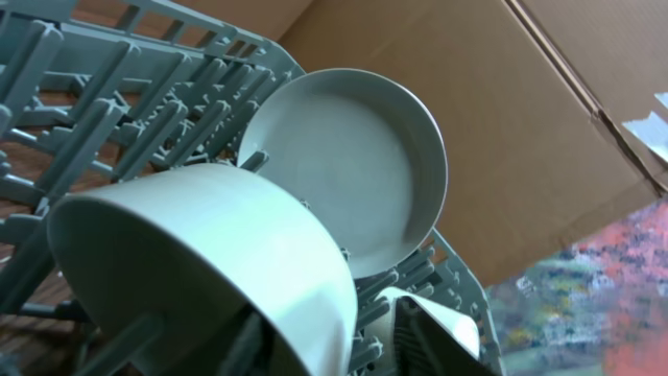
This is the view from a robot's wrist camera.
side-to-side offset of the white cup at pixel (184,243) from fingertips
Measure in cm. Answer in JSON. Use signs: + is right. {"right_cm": -3.3}
